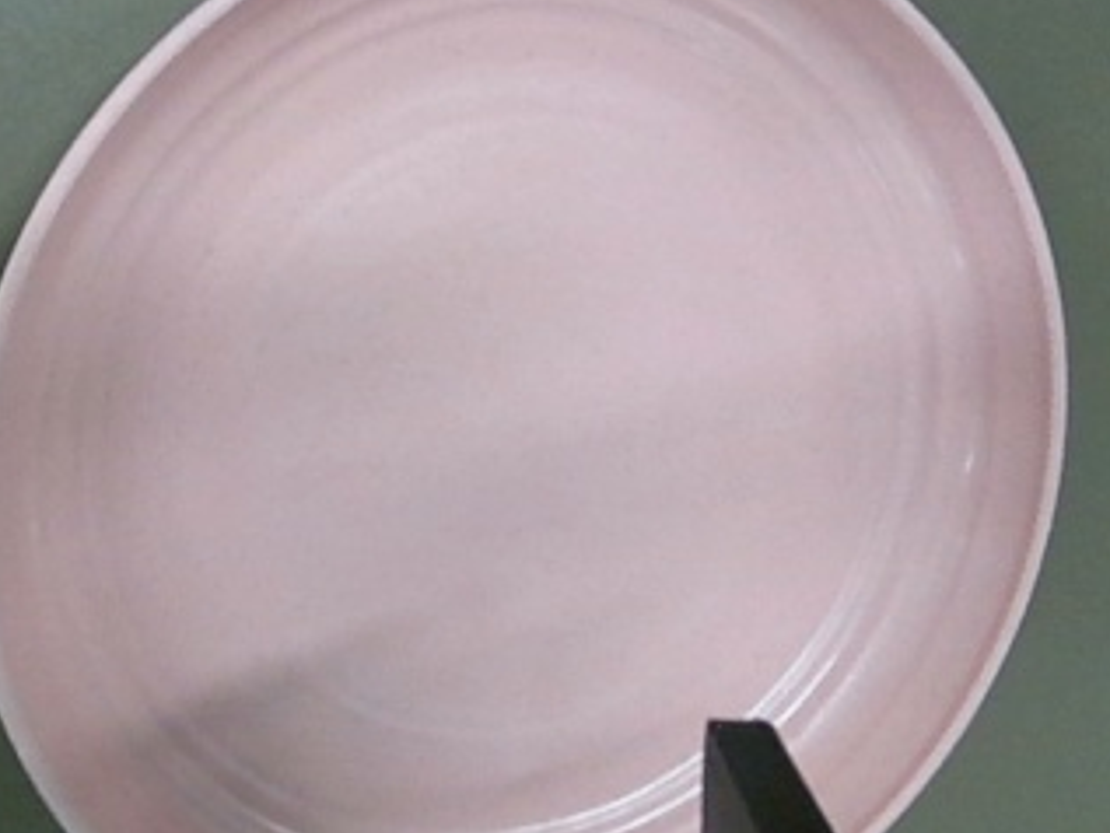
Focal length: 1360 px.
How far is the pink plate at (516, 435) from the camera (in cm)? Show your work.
Real size ≈ 19.5 cm
Opposite edges: (32, 783), (985, 106)
Apparent size = √((985 − 32)² + (783 − 106)²) = 1169 px
Depth = focal length × real size ÷ apparent size = 1360 × 19.5 ÷ 1169 = 22.7 cm
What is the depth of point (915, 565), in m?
0.266
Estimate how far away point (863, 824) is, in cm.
25.7
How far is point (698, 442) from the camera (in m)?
0.258
